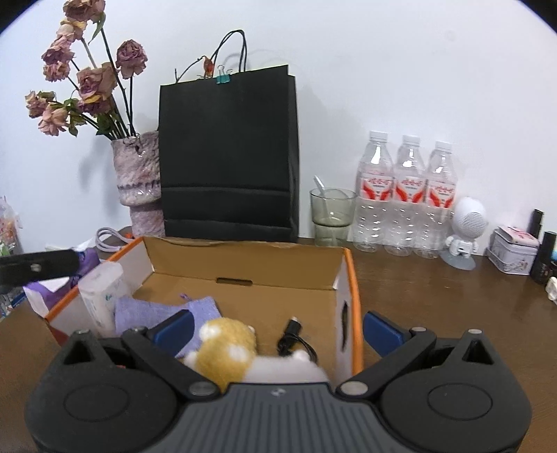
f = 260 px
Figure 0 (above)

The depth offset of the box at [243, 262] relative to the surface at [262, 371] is seven inches.
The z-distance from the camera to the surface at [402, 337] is four inches.
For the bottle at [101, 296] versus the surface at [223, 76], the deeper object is the surface at [223, 76].
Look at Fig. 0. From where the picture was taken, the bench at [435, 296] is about fourteen inches away.
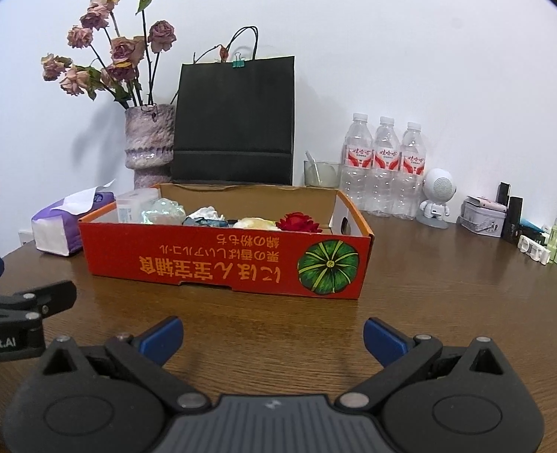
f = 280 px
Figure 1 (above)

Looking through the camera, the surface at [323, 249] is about ten inches away.
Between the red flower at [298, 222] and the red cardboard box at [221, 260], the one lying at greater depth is the red flower.
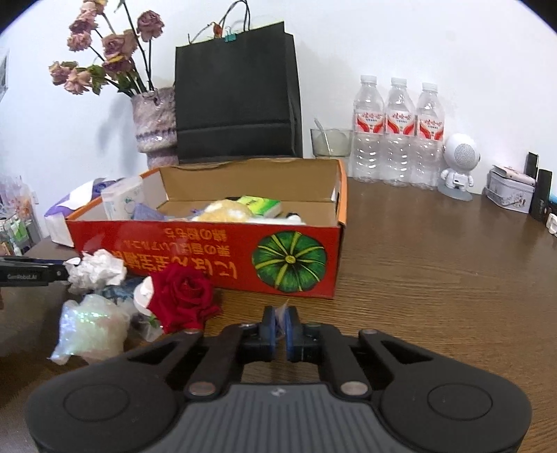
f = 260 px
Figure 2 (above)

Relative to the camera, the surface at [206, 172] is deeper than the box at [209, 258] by eight inches.
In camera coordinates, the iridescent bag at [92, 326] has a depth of five inches.
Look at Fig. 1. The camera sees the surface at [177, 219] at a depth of twelve inches.
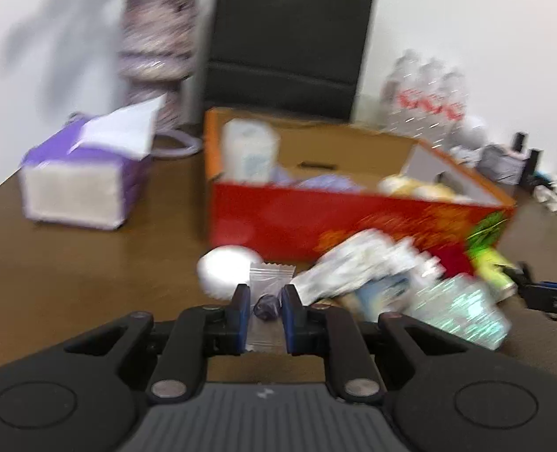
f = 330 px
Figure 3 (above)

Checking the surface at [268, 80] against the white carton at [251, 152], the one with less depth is the white carton at [251, 152].
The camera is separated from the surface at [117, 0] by eighteen inches.
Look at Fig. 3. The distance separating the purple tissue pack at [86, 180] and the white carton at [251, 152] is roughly six inches.
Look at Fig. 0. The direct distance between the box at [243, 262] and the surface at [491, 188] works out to twenty inches.
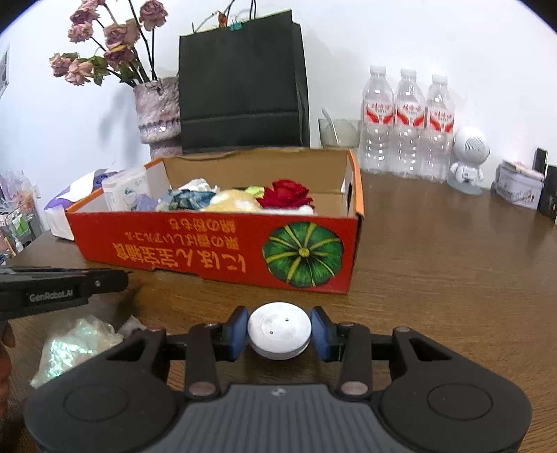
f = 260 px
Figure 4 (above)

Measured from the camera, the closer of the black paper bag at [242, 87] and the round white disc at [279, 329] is the round white disc.
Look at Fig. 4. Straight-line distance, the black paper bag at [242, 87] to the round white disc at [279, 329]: seventeen inches.
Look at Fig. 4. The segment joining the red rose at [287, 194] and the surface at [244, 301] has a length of five inches.
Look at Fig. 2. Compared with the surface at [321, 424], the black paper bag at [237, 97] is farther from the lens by fifteen inches.
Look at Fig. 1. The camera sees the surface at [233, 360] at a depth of seven inches.
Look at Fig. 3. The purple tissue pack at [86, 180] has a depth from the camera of nine inches.
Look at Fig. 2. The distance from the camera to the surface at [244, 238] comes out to eight inches.
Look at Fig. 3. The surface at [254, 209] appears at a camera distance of nine inches.
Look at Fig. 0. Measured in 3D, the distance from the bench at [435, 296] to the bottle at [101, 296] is eighteen inches.
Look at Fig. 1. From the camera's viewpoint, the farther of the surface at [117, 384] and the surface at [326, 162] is the surface at [326, 162].
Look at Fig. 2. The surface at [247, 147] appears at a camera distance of eighteen inches.
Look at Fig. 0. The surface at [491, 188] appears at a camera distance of fifteen inches.
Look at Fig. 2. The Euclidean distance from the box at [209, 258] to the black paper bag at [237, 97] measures fourteen inches.
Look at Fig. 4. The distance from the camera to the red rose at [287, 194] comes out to ten inches.
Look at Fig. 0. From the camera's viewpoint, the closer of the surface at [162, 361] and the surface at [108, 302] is the surface at [162, 361].
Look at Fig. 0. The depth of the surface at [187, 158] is sixteen inches.
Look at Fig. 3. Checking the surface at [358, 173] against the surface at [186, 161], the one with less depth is the surface at [186, 161].
